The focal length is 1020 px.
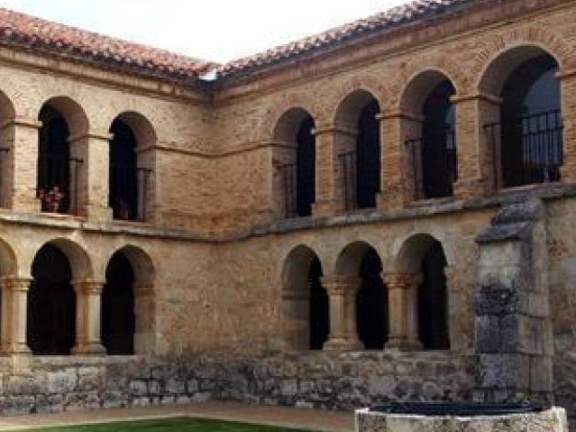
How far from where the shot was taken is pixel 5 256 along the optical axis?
58.7 feet

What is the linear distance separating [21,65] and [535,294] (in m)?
9.83

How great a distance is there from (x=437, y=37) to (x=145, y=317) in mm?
7742

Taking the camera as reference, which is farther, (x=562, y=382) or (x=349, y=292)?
(x=349, y=292)

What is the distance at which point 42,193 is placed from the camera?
18920 mm

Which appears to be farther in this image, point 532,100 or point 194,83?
point 194,83

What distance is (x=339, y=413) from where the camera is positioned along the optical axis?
17408 mm

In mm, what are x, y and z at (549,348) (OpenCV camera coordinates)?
(3761, 1904, 14851)

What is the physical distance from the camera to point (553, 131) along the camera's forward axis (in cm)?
1690

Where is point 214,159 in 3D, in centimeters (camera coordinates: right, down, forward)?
(-154, -118, 2125)

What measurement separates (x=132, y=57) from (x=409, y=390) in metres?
8.29

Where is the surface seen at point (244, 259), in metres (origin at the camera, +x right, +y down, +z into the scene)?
(-0.86, 0.86, 20.35)

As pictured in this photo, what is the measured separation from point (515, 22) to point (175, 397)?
947 centimetres

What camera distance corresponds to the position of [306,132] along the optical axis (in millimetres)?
21138

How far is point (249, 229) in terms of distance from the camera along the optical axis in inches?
795

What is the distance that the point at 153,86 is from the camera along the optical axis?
20247 mm

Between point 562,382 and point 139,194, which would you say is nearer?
point 562,382

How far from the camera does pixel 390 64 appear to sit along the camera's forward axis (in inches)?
708

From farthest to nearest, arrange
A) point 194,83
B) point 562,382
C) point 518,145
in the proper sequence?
point 194,83 → point 518,145 → point 562,382

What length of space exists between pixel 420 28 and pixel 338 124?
8.48ft

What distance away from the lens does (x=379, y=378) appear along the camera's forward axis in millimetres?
17276

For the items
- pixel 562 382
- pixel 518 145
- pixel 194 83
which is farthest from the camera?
pixel 194 83

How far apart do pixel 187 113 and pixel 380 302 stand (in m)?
5.49
